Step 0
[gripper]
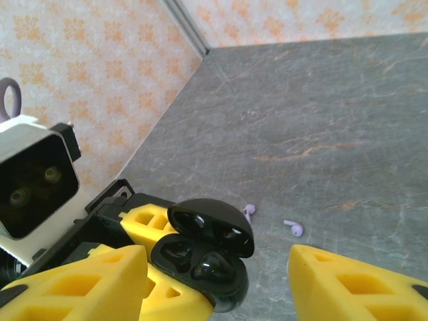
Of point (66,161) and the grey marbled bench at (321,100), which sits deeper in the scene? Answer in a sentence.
Comparing the grey marbled bench at (321,100) and point (66,161), the more distant object is the grey marbled bench at (321,100).

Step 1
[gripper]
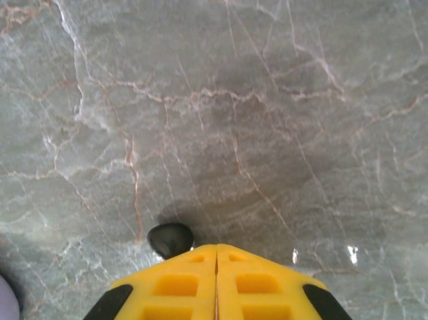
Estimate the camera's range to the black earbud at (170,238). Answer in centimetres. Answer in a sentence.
Relative to the camera, the black earbud at (170,238) sits at a depth of 9 cm.

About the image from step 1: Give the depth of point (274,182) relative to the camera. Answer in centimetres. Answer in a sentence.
Measured from the camera, point (274,182) is 9 cm away.

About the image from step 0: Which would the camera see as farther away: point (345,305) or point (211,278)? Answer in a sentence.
Comparing how far point (345,305) and point (211,278) are from the camera, the farther is point (211,278).

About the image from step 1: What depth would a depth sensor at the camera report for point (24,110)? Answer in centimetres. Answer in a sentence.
From the lens, point (24,110) is about 10 cm away.

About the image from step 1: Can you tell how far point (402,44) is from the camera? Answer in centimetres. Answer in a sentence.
In camera coordinates, point (402,44) has a depth of 7 cm.

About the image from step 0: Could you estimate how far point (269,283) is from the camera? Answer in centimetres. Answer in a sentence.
In camera coordinates, point (269,283) has a depth of 35 cm.

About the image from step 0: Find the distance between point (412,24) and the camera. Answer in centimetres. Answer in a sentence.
Looking through the camera, point (412,24) is about 45 cm away.

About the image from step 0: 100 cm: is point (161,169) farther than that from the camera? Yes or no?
no

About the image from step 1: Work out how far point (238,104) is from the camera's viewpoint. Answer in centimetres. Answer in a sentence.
The z-distance from the camera to point (238,104) is 8 cm.

